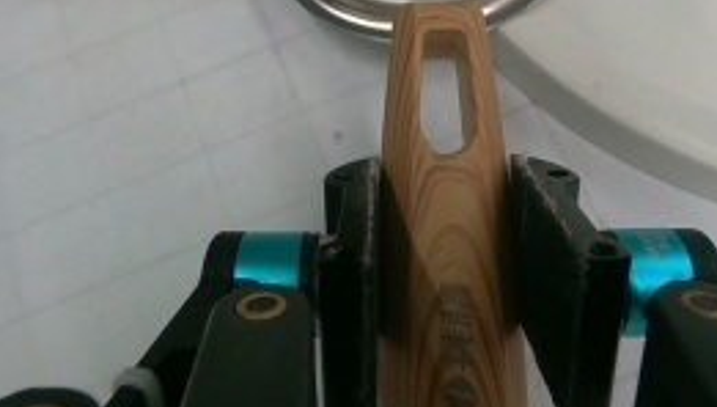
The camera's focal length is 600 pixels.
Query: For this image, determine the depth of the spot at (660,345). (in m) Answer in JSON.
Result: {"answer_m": 0.065}
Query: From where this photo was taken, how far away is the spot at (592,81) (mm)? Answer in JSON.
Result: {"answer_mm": 119}
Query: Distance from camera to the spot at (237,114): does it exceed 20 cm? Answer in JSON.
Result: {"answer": false}
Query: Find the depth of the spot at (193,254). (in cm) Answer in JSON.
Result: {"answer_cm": 12.9}
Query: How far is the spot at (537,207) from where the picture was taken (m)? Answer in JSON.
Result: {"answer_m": 0.083}
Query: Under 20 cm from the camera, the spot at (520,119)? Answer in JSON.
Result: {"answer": true}
